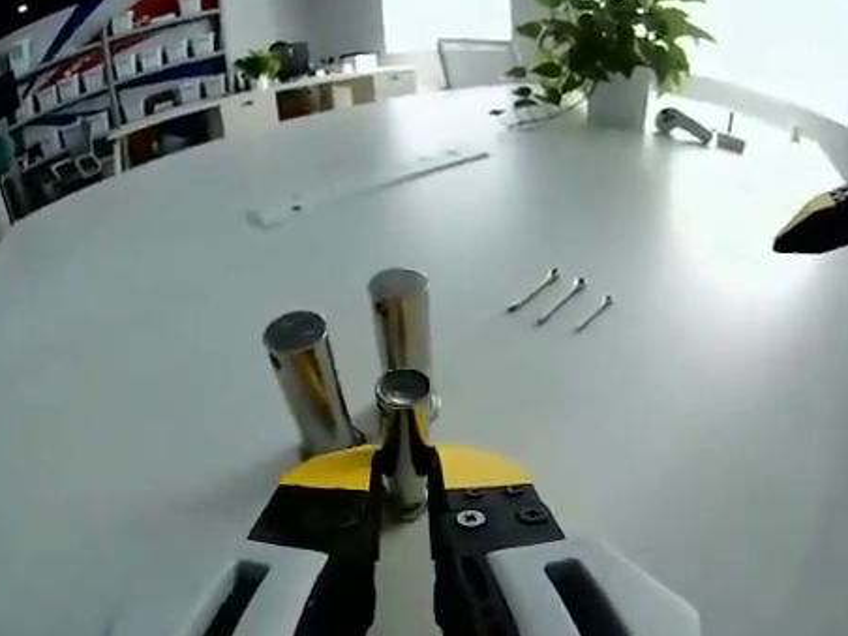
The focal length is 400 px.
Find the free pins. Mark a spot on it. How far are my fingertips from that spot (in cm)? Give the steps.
Where the fingertips would meet: at (405, 459), depth ≈ 11.6 cm
Free pins: at (310, 379), depth ≈ 11.4 cm
Ahead = object depth − fingertip depth = 11.4 − 11.6 = -0.2 cm
Right of the fingertips ≈ -2.9 cm
Down from the fingertips ≈ -2.7 cm
Straight-line distance = √(ahead² + right² + down²) = √((-0.2)² + (-2.9)² + (-2.7)²) = 4.0 cm
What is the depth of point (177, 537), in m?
0.109
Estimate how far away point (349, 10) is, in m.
4.059
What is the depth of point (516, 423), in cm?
15.1
